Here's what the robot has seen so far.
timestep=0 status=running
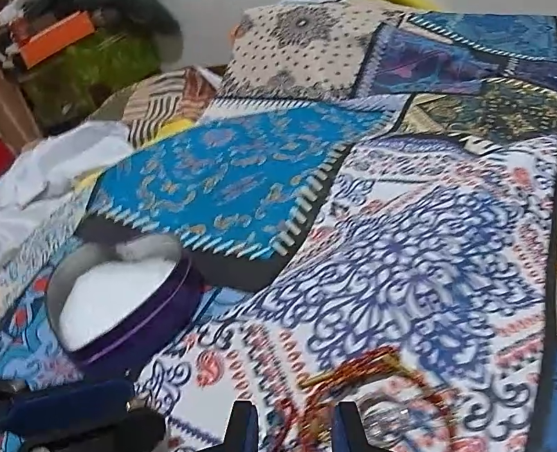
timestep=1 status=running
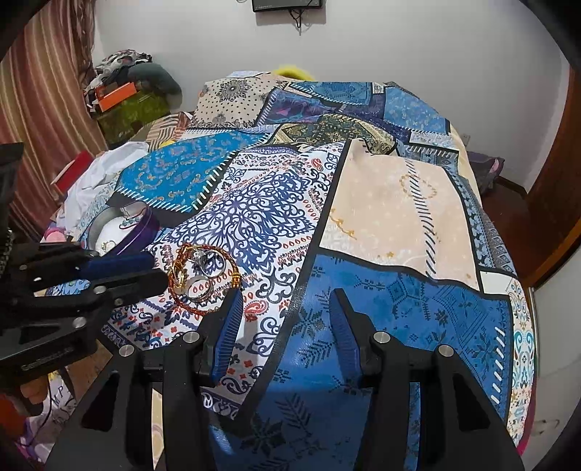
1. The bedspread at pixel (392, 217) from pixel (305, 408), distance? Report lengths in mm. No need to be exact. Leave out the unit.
184
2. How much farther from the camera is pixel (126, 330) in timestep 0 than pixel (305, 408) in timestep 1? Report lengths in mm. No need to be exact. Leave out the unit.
128
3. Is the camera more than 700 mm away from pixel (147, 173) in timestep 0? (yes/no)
no
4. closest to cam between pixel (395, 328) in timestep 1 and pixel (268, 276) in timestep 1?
pixel (395, 328) in timestep 1
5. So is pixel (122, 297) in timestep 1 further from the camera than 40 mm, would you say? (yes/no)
yes
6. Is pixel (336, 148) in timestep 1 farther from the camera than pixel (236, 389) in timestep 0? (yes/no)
yes
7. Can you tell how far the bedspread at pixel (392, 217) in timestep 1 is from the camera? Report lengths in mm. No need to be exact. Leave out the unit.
202
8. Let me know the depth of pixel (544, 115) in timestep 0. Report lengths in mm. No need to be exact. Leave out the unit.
379
